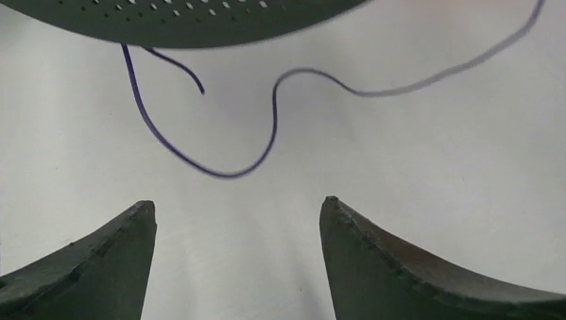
Along the camera's viewing axis, the spot at x=314, y=125 is 31 cm out.
Looking at the spot at x=423, y=7 and the spot at x=130, y=136, the camera sits closer to the spot at x=130, y=136.
In the real scene, the spot at x=145, y=246 and the spot at x=324, y=122 are separated by 20 cm, point to point.
Of the spot at x=324, y=122 and the spot at x=282, y=288, the more remote from the camera is the spot at x=324, y=122.
Of the spot at x=145, y=246 and the spot at x=154, y=160, the camera is closer to the spot at x=145, y=246.
